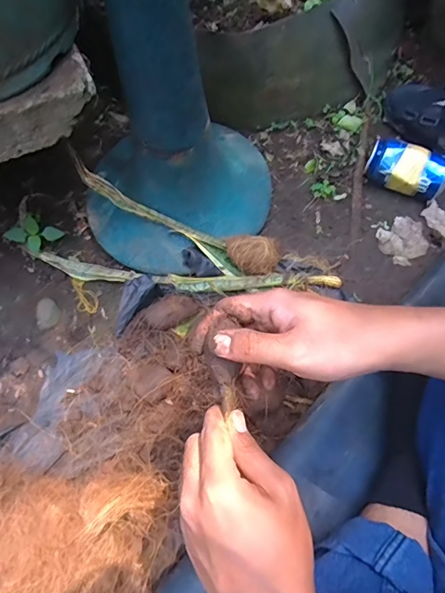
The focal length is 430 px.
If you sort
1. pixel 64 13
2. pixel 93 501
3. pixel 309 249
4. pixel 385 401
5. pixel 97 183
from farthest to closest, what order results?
pixel 309 249, pixel 97 183, pixel 385 401, pixel 93 501, pixel 64 13

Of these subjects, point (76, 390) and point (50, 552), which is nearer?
point (50, 552)

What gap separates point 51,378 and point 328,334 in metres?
0.43

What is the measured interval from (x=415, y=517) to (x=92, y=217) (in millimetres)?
559

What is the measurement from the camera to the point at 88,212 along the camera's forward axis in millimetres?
649

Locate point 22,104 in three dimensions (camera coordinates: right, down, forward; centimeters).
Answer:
(-18.0, -17.2, 38.3)

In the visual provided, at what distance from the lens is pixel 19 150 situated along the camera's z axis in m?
0.41

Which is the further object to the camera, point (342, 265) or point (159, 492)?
point (342, 265)

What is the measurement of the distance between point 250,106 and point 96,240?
1.042 feet

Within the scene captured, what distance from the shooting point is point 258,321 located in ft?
1.04

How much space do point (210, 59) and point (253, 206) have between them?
8.46 inches

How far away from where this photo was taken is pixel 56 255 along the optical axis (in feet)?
2.08

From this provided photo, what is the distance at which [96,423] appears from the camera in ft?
1.78

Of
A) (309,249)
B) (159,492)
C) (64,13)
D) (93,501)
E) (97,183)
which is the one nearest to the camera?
(64,13)

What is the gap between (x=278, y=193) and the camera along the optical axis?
26.40 inches

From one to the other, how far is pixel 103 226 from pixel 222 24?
1.125ft

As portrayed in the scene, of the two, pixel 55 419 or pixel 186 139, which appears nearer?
pixel 186 139

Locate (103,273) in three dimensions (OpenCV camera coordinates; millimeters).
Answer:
(-173, -33, 619)

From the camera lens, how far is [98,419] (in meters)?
0.55

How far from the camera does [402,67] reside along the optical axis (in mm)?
717

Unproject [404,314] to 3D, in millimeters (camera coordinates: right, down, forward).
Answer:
(124, 12, 291)

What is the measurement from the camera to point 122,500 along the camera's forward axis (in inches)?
16.51

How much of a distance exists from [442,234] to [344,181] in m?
0.17
